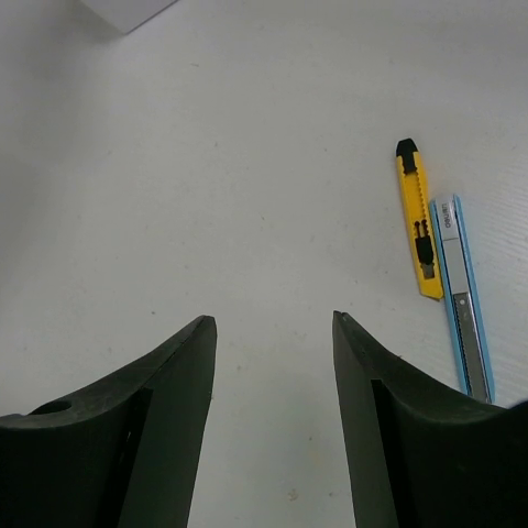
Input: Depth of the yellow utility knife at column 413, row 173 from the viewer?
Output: About 275 mm.
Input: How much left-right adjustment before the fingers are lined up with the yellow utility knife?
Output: From here, 84 mm to the right.
